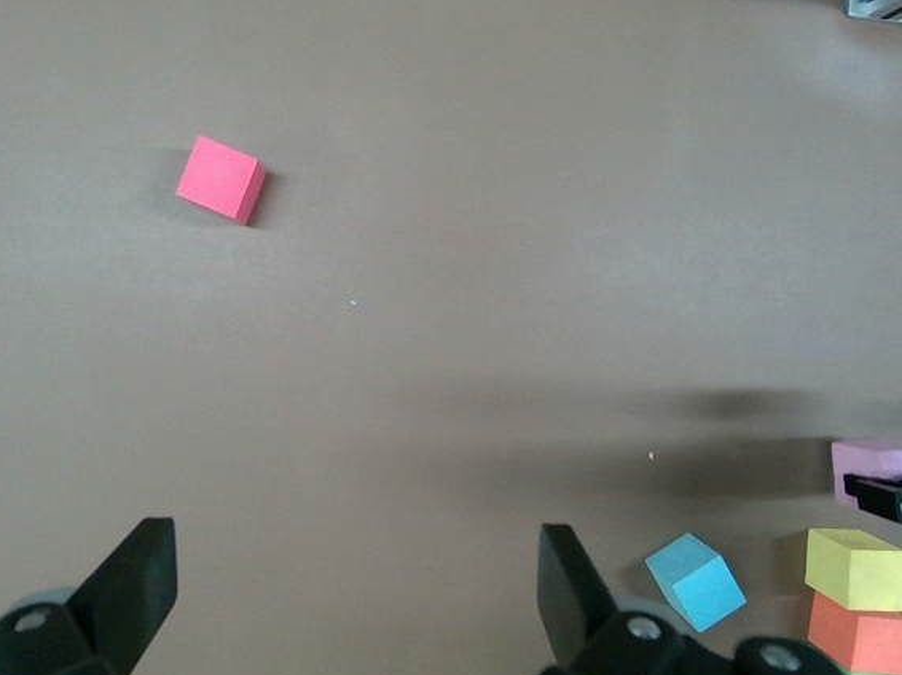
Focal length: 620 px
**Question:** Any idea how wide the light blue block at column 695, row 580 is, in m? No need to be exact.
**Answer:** 0.07 m

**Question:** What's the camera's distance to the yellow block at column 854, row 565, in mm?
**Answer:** 629 mm

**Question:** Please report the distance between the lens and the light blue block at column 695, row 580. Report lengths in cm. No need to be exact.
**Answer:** 61 cm

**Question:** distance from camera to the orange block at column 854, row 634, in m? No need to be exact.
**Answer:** 0.64 m

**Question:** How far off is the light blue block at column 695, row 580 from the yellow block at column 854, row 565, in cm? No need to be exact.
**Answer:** 17 cm

